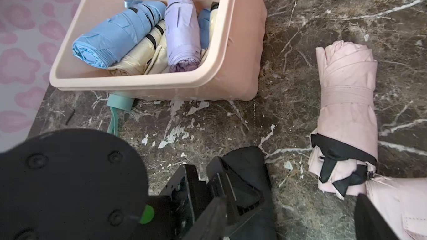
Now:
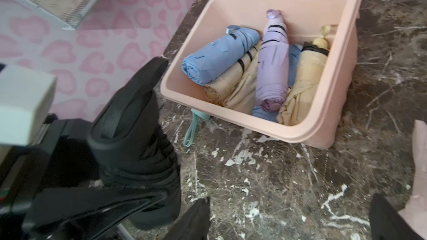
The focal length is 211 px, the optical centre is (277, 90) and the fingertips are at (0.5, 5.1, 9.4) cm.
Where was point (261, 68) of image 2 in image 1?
[168, 34]
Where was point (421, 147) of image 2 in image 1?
[322, 68]
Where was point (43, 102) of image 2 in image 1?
out of view
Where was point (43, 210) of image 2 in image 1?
out of view
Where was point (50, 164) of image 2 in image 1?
out of view
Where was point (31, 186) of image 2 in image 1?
out of view
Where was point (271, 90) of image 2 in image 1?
[181, 52]
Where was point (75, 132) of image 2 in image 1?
out of view
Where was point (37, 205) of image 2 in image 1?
out of view
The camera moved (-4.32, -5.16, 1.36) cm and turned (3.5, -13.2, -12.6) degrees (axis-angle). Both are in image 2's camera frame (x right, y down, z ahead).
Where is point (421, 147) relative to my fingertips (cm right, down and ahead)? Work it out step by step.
In image 1: (322, 68)
Lens distortion: small, but non-square pixels can throw off triangulation
Estimated depth ≈ 24.0 cm
Right of the camera ≈ 16.5 cm
Down from the camera ≈ 6.1 cm
From the fingertips = (right, down, depth) - fingertips = (16.5, 6.1, 24.0) - (0.5, 5.1, 9.4) = (16.0, 1.0, 14.6) cm
Between the fingers? no
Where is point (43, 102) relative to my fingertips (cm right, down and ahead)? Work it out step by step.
In image 1: out of view, so can't triangulate
Estimated depth ≈ 11.2 cm
Right of the camera = (x - centre x) * depth / focal length = (43 - 277) * 11.2 / 211 = -12.4 cm
Down from the camera = (y - centre y) * depth / focal length = (102 - 90) * 11.2 / 211 = 0.6 cm
From the fingertips = (right, down, depth) - fingertips = (-12.4, 0.6, 11.2) - (0.5, 5.1, 9.4) = (-12.9, -4.5, 1.8) cm
Between the fingers? no
